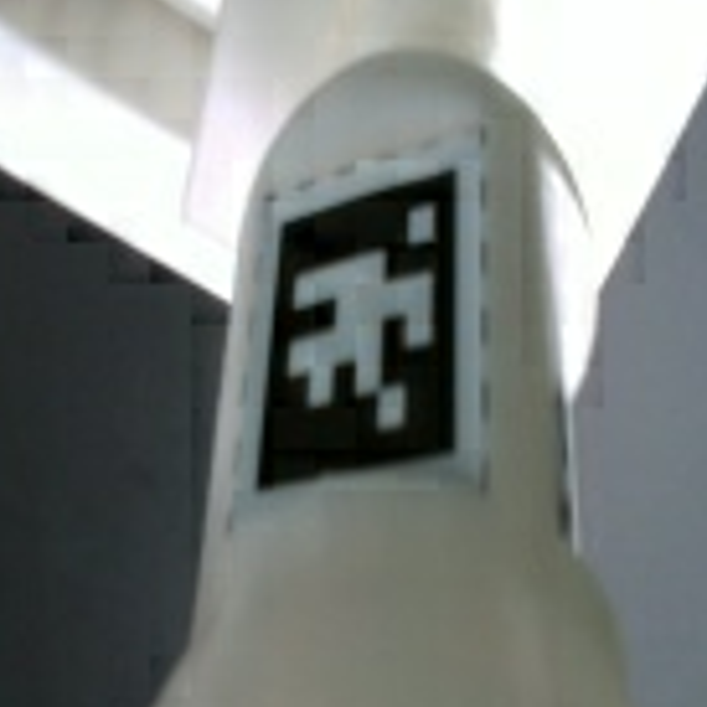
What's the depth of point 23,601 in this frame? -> roughly 281 millimetres
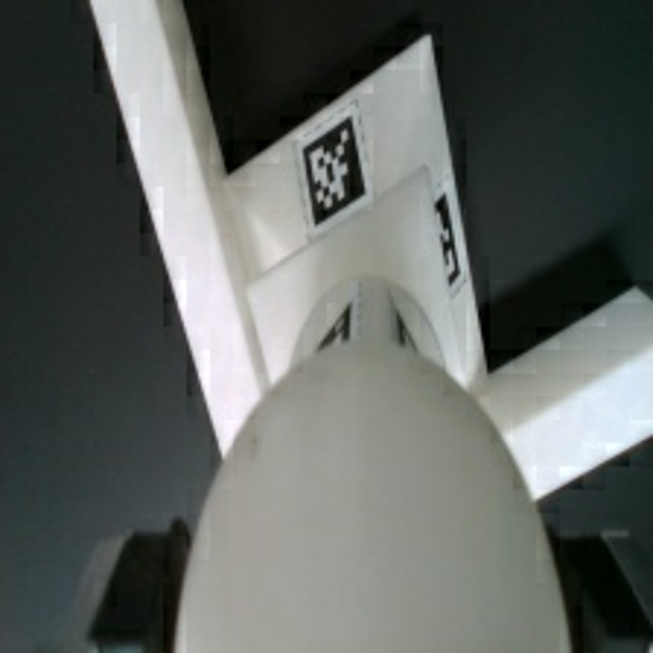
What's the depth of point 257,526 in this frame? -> roughly 65 millimetres
